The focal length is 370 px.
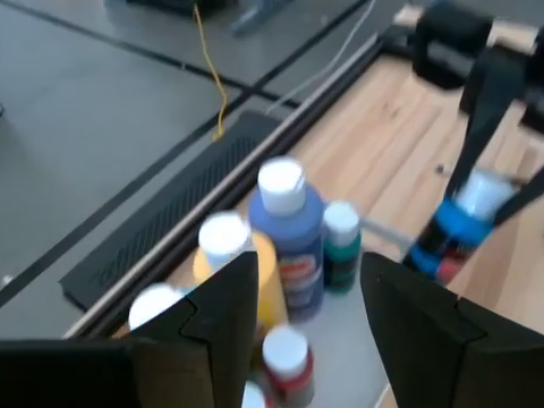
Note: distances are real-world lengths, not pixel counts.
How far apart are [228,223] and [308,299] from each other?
0.129 meters

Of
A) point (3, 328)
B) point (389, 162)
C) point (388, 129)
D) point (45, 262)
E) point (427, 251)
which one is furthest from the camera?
point (45, 262)

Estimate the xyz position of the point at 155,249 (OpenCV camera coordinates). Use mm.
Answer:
(-121, 48, 384)

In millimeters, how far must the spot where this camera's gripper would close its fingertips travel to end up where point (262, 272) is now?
101

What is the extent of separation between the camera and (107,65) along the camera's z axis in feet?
7.969

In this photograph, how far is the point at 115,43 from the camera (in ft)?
8.599

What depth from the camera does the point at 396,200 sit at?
409 mm

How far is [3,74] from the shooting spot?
2.488m

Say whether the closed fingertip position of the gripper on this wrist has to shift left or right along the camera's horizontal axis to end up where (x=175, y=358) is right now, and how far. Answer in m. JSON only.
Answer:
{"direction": "left", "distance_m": 0.025}

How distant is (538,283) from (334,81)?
0.362m

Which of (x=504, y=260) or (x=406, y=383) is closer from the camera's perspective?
(x=406, y=383)

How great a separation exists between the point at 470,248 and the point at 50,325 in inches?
56.98

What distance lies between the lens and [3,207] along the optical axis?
168.3 centimetres

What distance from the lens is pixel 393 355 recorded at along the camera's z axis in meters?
0.083

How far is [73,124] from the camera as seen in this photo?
2.050 meters

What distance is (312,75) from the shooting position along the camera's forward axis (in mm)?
2153

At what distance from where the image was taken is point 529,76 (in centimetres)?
21.4

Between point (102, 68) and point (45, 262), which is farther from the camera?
point (102, 68)

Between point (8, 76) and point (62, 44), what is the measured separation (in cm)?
44.6

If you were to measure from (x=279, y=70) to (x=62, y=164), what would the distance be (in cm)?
129.5

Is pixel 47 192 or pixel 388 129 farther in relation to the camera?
pixel 47 192

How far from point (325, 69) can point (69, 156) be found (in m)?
1.489

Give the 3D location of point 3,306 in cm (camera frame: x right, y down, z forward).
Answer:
(-98.5, 37.7, 135.0)

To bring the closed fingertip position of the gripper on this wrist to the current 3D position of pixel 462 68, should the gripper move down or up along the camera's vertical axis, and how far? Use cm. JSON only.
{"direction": "up", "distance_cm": 11.1}

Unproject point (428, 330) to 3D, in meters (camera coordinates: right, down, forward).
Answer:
(0.029, 0.024, 0.067)

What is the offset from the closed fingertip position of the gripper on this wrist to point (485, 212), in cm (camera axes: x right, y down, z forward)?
(10.9, -1.5, 9.5)

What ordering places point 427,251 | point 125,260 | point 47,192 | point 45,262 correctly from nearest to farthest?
point 427,251 → point 125,260 → point 45,262 → point 47,192
